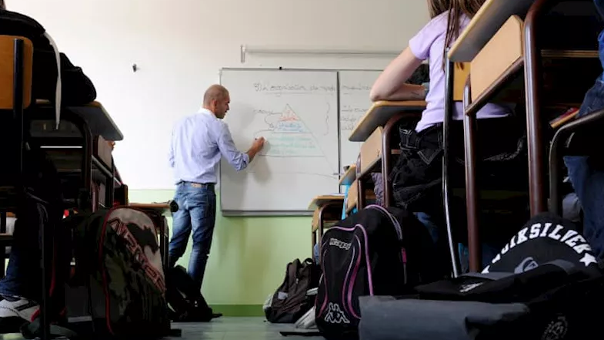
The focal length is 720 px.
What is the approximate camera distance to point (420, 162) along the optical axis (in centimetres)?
218

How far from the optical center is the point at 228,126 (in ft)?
18.4

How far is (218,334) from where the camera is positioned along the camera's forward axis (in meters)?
2.25

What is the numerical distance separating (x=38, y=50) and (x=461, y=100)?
123 cm

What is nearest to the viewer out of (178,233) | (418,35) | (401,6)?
(418,35)

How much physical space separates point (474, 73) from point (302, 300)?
6.41 feet

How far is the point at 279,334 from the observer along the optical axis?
86.8 inches

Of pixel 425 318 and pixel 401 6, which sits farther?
pixel 401 6

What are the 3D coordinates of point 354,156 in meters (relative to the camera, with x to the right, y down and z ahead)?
(0.41, -0.10, 5.71)

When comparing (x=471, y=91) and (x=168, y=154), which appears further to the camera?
(x=168, y=154)

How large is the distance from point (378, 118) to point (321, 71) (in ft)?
10.6

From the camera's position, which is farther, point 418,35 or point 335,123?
point 335,123

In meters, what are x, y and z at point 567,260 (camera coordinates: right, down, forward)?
(0.44, 0.15, 1.20)

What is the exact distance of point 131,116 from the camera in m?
5.61

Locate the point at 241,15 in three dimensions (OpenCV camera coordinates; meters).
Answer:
(-0.48, -1.24, 5.81)

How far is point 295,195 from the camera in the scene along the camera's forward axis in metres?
5.60

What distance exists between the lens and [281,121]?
566 cm

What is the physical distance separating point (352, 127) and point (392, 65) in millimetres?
3251

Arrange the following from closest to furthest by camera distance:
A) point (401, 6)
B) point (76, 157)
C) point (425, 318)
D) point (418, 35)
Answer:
1. point (425, 318)
2. point (418, 35)
3. point (76, 157)
4. point (401, 6)

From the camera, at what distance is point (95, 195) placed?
3017mm

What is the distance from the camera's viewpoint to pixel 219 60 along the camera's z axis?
5.75 metres

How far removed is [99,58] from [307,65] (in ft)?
5.40

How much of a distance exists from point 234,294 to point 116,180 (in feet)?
7.00
